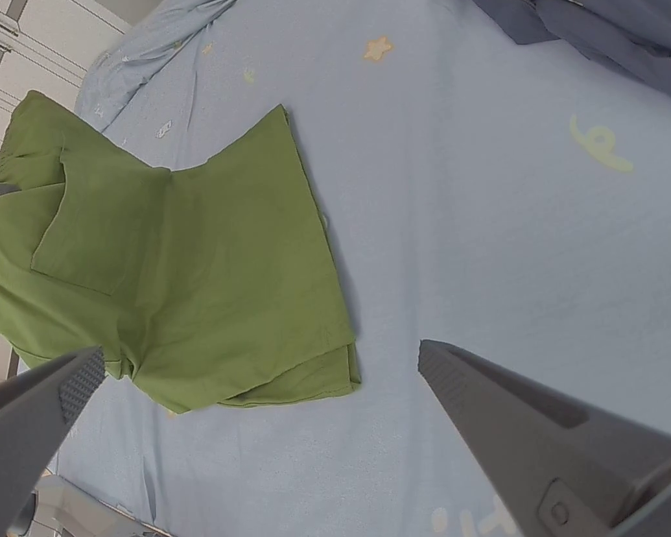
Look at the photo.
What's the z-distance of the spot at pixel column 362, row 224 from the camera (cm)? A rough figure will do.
approximately 28 centimeters
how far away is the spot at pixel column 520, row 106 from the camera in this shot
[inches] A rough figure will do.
approximately 9 inches
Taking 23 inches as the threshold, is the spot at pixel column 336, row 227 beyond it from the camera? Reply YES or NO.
NO
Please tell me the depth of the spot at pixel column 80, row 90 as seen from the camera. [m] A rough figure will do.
approximately 1.02 meters
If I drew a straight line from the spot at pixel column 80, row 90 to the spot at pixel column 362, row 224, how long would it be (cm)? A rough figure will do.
approximately 149 centimeters
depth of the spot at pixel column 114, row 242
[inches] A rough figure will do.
approximately 10 inches
